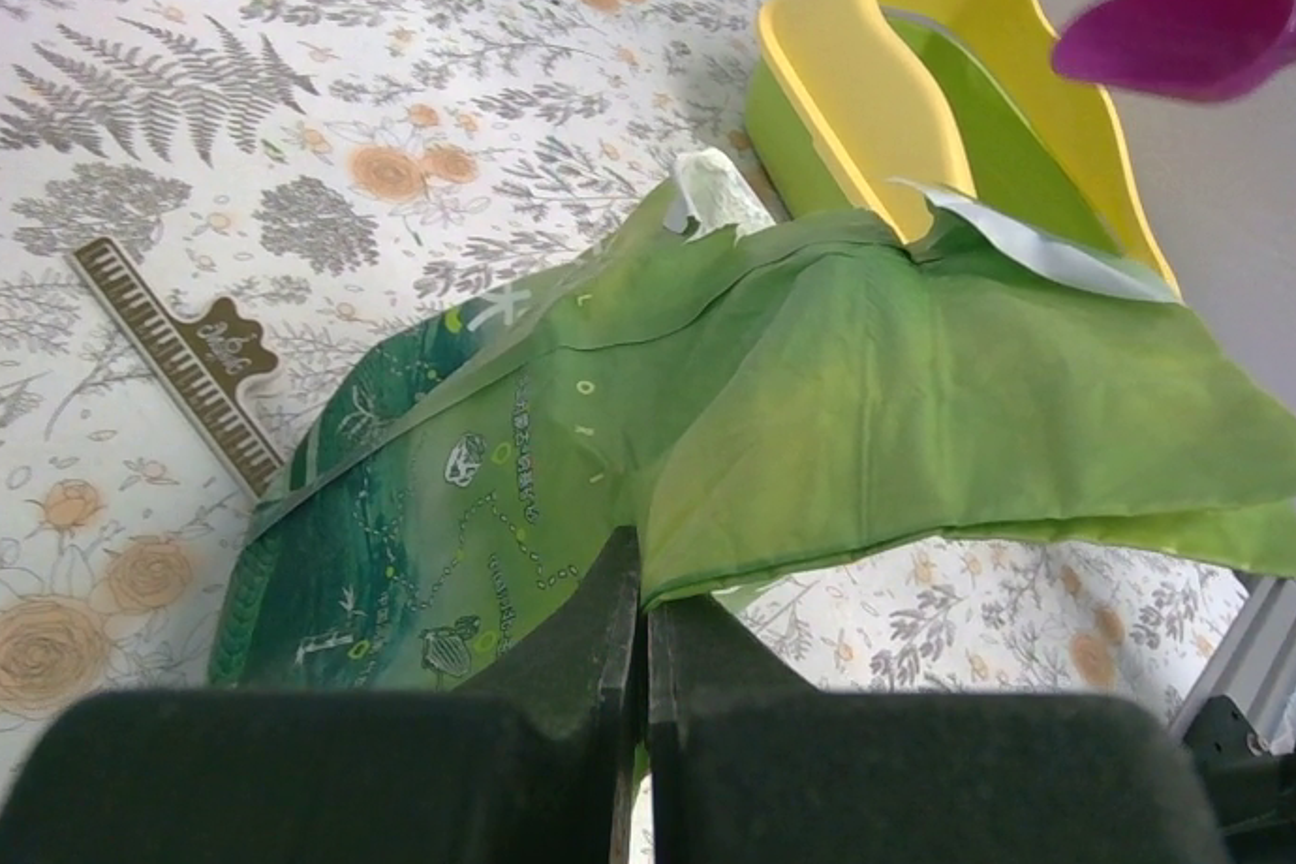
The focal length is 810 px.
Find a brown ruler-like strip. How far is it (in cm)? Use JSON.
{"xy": [205, 354], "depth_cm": 34.0}
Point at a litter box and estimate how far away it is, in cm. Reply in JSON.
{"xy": [906, 87], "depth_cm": 49.1}
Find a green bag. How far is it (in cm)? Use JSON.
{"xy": [797, 393], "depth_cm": 11.6}
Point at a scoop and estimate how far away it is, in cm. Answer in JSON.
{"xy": [1189, 44], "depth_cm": 41.3}
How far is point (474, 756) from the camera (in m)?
0.032
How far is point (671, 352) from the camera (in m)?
0.160
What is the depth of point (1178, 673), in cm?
56.1
